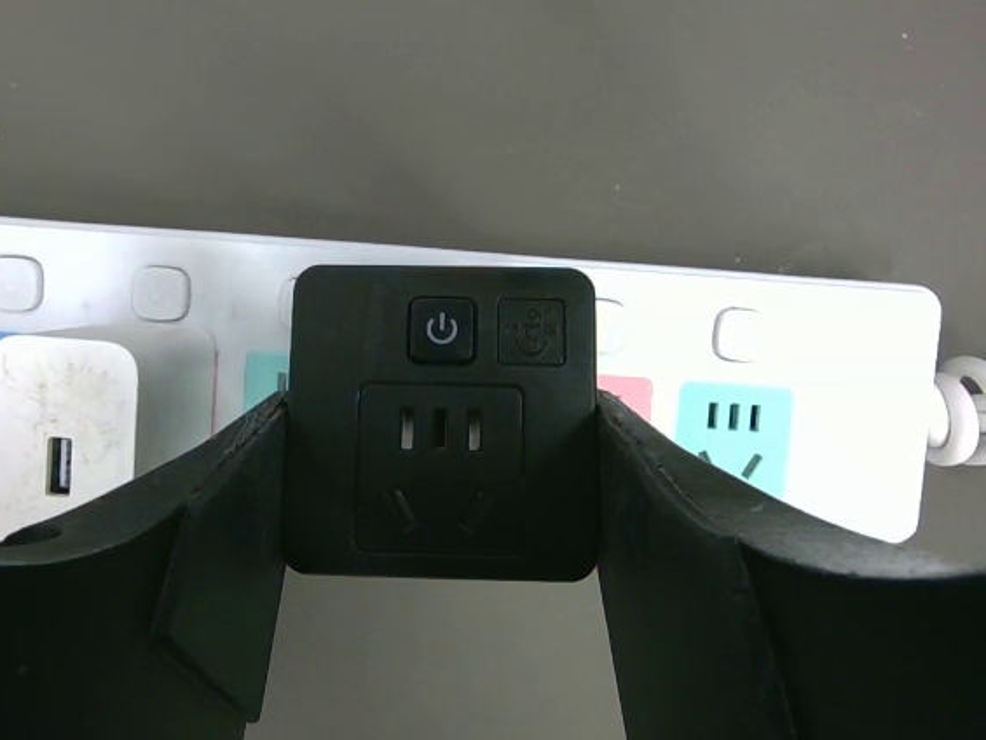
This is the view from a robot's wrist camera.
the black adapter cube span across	5.5 centimeters
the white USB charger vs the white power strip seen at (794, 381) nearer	the white USB charger
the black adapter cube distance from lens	12.2 centimeters
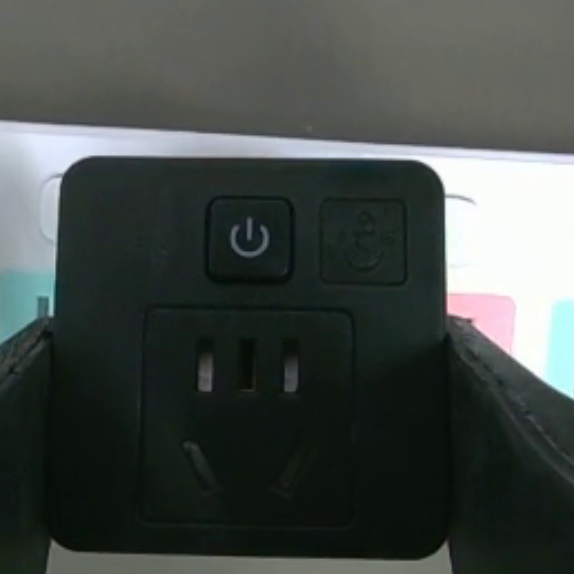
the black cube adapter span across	5.5 centimeters
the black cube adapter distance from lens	12.1 centimeters
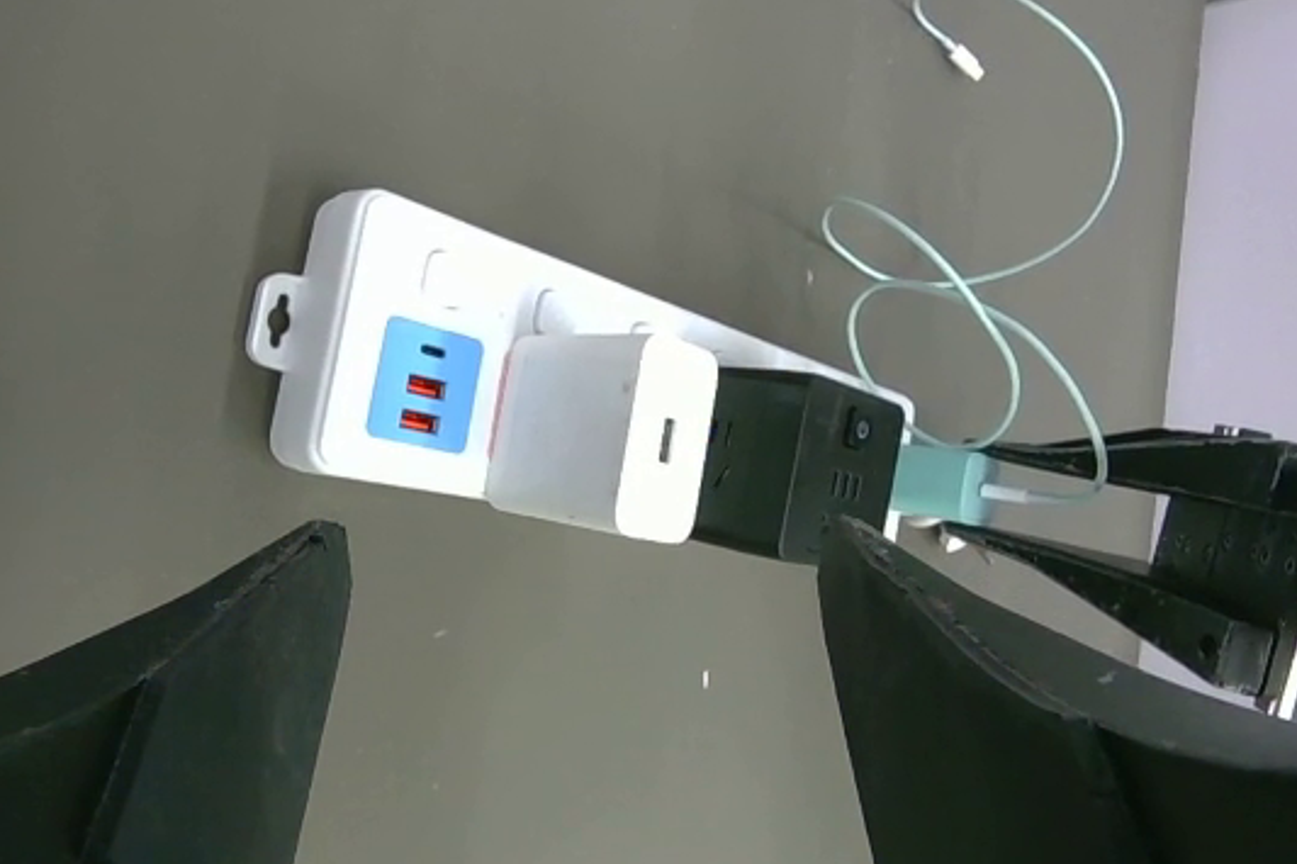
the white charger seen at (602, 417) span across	6.3 centimeters
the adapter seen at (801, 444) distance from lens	29.0 centimeters
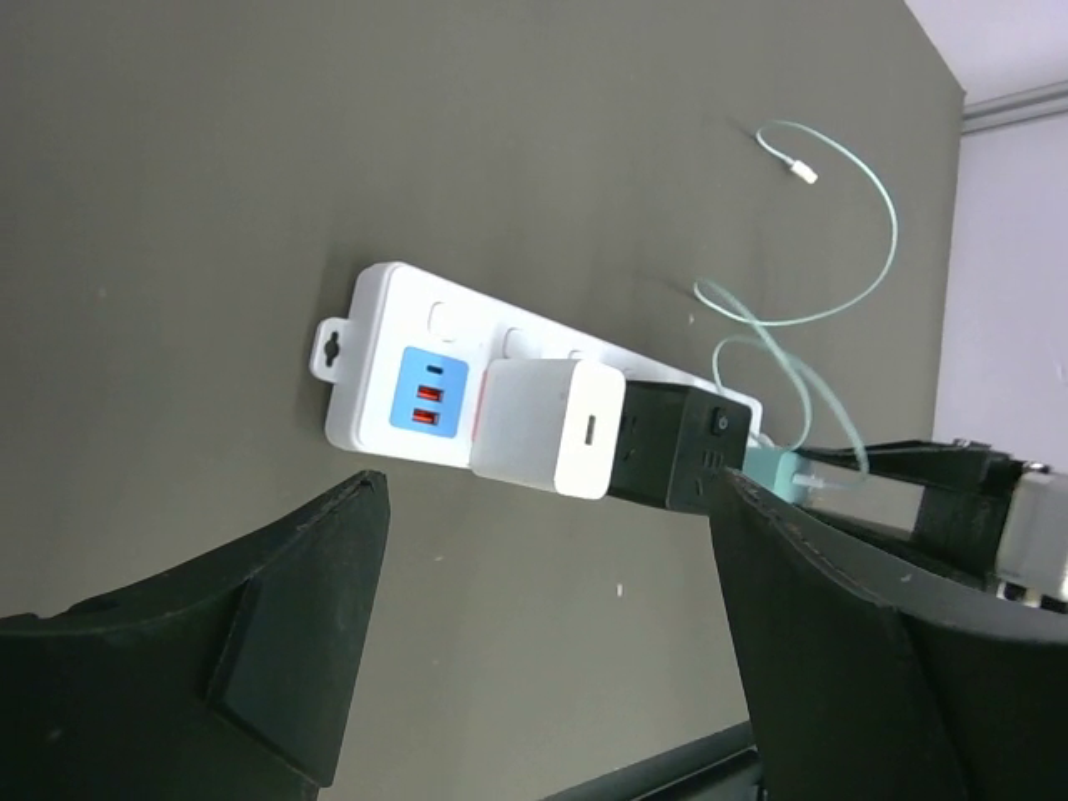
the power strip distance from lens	26.7 centimeters
